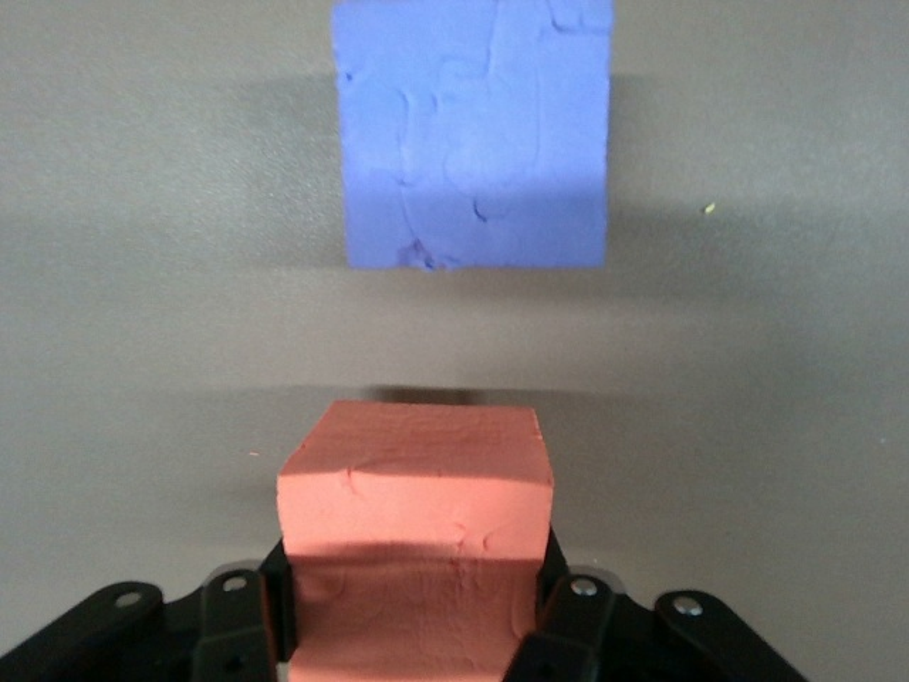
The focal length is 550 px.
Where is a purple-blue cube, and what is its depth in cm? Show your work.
Location: (475, 100)
Edge pixels: (341, 134), (605, 134)
Apparent span = 605 - 341 = 264 px
Actual span ≈ 6.0 cm
Distance = focal length × actual span / apparent span = 550 × 6.0 / 264 = 12.5 cm
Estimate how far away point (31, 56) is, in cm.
17.5
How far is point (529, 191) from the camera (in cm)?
12.8
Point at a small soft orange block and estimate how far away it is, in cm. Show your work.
Location: (415, 507)
Edge pixels: (284, 541), (546, 541)
Apparent span = 546 - 284 = 262 px
Actual span ≈ 5.8 cm
Distance = focal length × actual span / apparent span = 550 × 5.8 / 262 = 12.2 cm
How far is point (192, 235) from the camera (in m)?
0.19
